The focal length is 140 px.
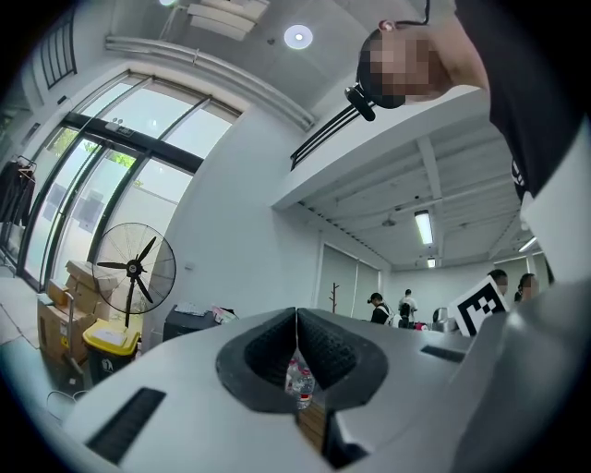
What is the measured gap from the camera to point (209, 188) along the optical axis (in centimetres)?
197.0

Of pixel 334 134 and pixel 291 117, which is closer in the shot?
pixel 334 134

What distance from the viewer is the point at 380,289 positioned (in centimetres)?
491.7

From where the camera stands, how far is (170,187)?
1.919m

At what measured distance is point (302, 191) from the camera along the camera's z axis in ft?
6.525

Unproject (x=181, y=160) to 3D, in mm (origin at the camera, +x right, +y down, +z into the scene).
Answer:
(-2207, -1455, 2022)

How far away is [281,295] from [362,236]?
9.101 feet

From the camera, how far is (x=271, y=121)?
3.215m

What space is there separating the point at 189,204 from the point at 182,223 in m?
0.303

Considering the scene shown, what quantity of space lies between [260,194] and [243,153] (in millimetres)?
961

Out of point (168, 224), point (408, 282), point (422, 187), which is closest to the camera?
point (168, 224)

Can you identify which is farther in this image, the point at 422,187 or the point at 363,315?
the point at 363,315

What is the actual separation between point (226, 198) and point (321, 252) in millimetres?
2262

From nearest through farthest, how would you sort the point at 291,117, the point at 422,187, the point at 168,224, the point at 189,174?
the point at 168,224 → the point at 422,187 → the point at 189,174 → the point at 291,117

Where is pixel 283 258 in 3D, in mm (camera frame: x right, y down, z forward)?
(-255, 411, 2553)

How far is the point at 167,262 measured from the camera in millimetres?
1261

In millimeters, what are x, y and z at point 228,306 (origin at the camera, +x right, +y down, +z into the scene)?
(-996, 1027, 1794)

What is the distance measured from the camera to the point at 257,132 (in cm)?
282.1

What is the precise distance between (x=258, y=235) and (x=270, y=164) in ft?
5.348

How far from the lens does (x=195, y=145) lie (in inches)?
90.12

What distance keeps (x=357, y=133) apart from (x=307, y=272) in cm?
249.7

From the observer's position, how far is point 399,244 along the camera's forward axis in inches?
145.42

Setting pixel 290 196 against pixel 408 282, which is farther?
pixel 408 282
